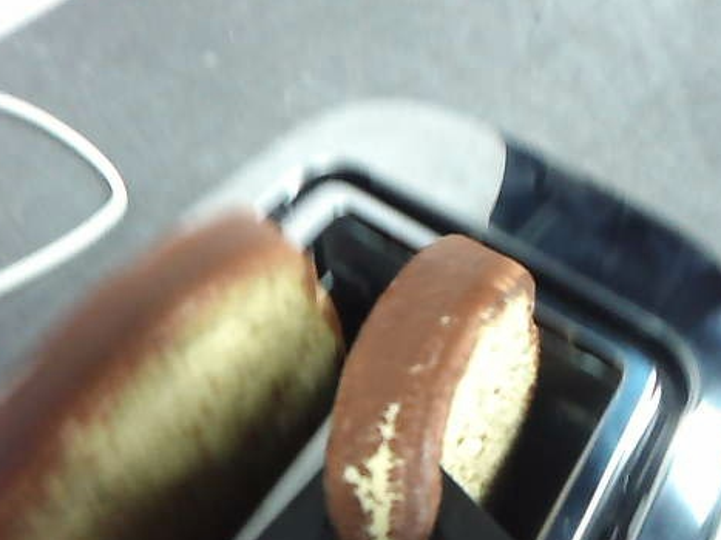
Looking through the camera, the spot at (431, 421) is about 8.6 centimeters away.
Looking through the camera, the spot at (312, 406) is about 18.6 centimeters away.
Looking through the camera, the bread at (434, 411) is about 8.6 centimeters away.
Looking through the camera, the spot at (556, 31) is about 57.1 centimeters away.
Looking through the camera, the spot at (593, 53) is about 55.6 centimeters away.
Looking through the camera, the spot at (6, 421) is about 11.8 centimeters away.
